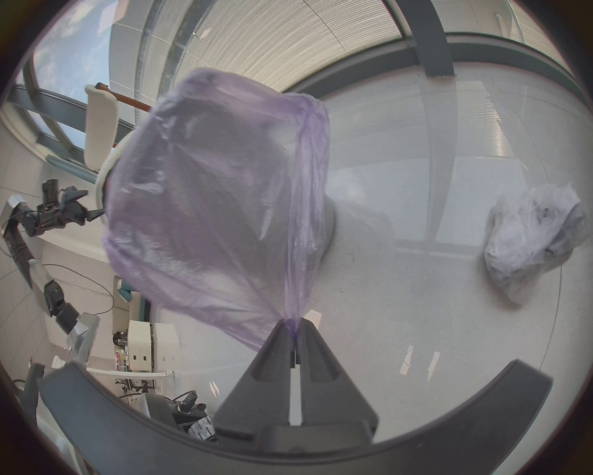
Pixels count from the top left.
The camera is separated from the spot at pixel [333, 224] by 0.248 m.
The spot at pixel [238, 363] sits 0.287 m from the camera.
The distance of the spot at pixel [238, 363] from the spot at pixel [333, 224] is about 0.356 m.
